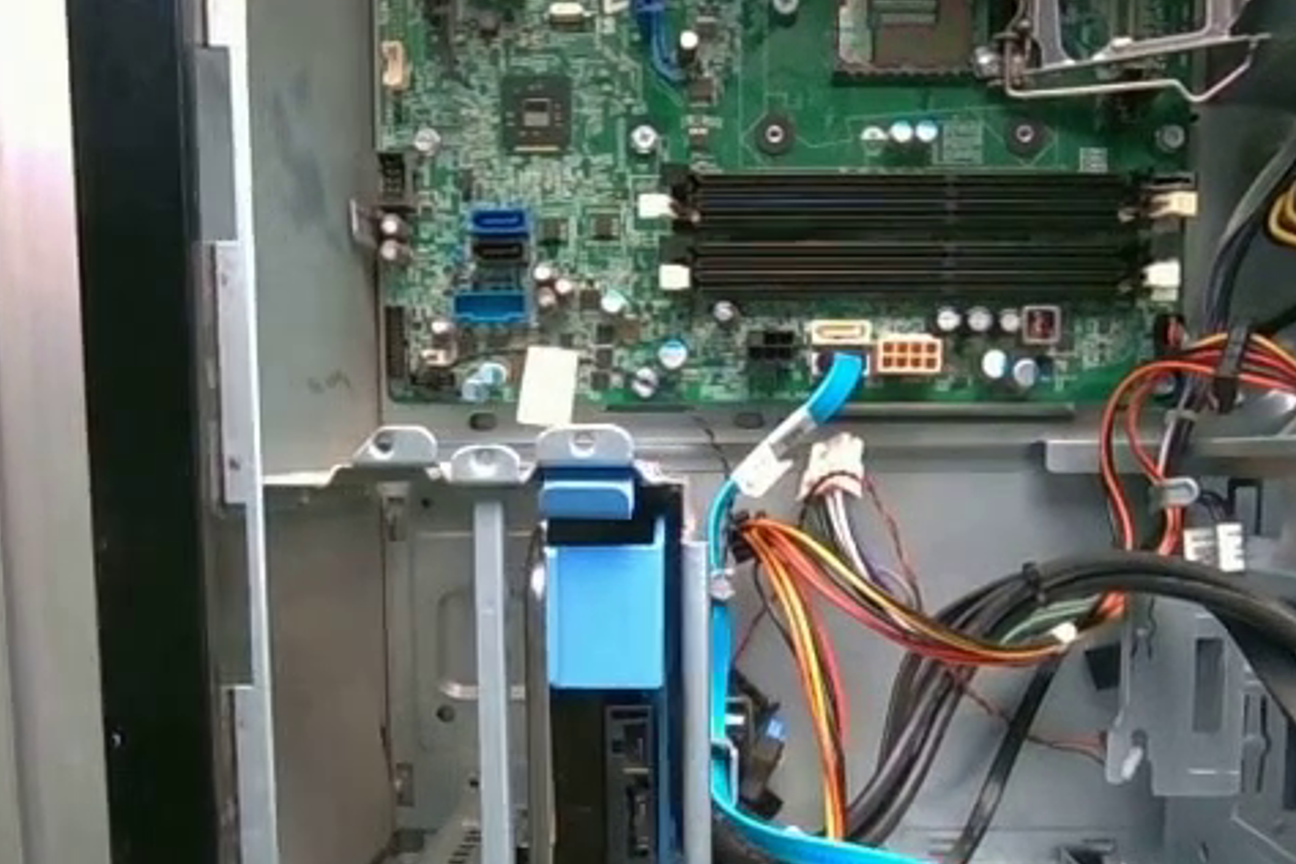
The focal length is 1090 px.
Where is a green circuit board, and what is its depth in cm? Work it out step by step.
Location: (531, 102)
Edges: (381, 146), (1185, 146)
Size in pixels = 1185 - 381 = 804 px
True size: about 24.4 cm
Depth = focal length * true size / size in pixels = 1090 * 24.4 / 804 = 33.1 cm
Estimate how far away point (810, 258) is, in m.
0.326
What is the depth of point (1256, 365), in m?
0.295
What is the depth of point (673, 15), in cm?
32.6
